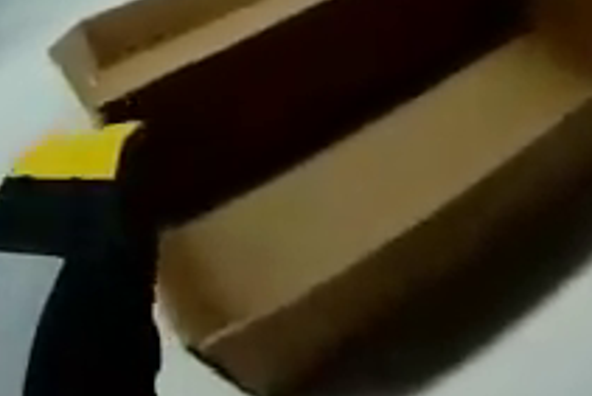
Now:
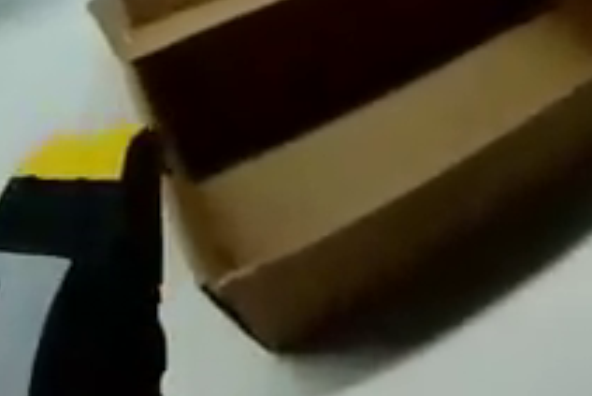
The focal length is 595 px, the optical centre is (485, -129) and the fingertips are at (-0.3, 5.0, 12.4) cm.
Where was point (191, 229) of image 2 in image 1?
[172, 283]
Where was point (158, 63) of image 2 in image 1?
[125, 107]
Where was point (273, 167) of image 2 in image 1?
[252, 209]
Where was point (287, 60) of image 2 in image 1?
[259, 98]
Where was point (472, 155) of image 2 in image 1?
[465, 192]
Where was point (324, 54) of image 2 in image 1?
[297, 90]
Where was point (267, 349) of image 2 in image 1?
out of view
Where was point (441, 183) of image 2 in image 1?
[435, 222]
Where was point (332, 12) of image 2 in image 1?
[302, 44]
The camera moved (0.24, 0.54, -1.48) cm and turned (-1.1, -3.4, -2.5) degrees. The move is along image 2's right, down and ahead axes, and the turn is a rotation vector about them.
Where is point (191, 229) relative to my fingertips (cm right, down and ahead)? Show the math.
Match in image 1: (172, 283)
Lens distortion: too large to triangulate
Depth by eye ≈ 20.4 cm
Right of the camera ≈ -13.0 cm
Down from the camera ≈ 15.8 cm
From the fingertips = (right, down, depth) - fingertips = (-13.0, 15.8, 20.4) - (-0.3, 5.0, 12.4) = (-12.7, 10.8, 8.0) cm
Between the fingers? no
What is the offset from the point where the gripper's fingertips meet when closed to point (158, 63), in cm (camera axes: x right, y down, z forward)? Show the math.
Match in image 1: (125, 107)
Lens distortion: too large to triangulate
Depth by eye ≈ 29.1 cm
Right of the camera ≈ -18.7 cm
Down from the camera ≈ 11.0 cm
From the fingertips = (right, down, depth) - fingertips = (-18.7, 11.0, 29.1) - (-0.3, 5.0, 12.4) = (-18.4, 6.0, 16.7) cm
Between the fingers? no
